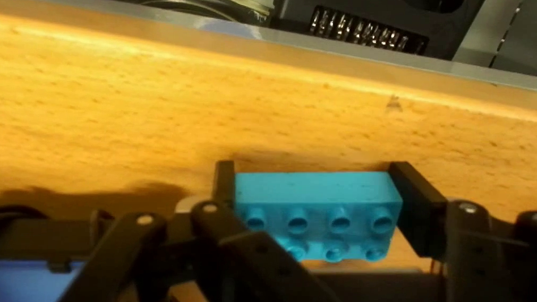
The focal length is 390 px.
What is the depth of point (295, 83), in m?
0.150
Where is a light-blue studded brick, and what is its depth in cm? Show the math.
Position in the image: (327, 188)
Opposite edges: (318, 172), (318, 259)
Size in pixels = 259 - 172 = 87 px
Physical size ≈ 3.6 cm
Depth = focal length · physical size / size in pixels = 390 · 3.6 / 87 = 16.1 cm
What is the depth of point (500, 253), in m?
0.094
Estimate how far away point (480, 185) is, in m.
0.174
